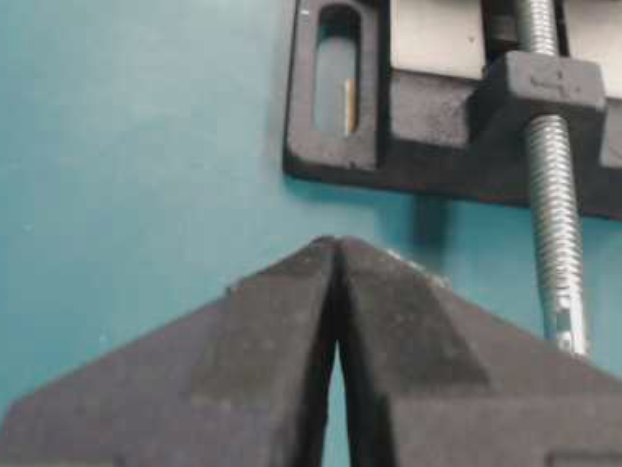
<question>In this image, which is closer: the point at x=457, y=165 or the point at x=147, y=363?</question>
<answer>point at x=147, y=363</answer>
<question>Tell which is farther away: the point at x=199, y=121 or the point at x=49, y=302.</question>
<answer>point at x=199, y=121</answer>
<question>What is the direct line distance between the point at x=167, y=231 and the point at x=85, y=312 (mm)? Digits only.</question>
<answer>40</answer>
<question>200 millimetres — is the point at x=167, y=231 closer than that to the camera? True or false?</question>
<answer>false</answer>
